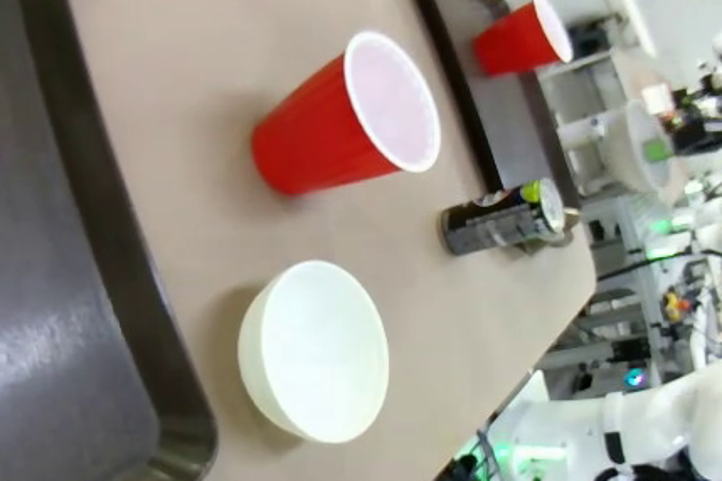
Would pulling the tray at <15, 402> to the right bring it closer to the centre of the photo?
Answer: yes
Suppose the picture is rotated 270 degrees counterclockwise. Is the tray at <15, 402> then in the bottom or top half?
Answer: top
